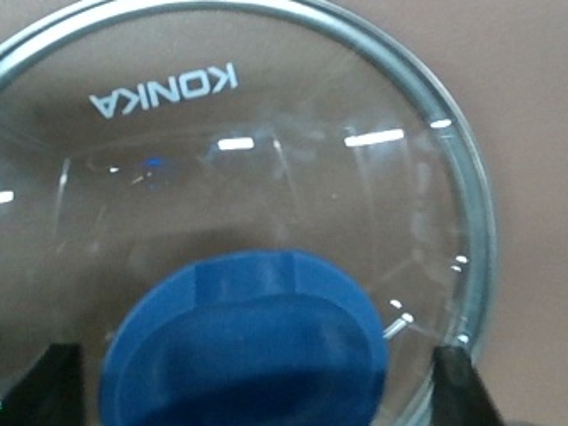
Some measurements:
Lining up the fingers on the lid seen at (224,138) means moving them 10 mm to the left and 54 mm up.
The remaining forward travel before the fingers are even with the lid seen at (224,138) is 21 mm.
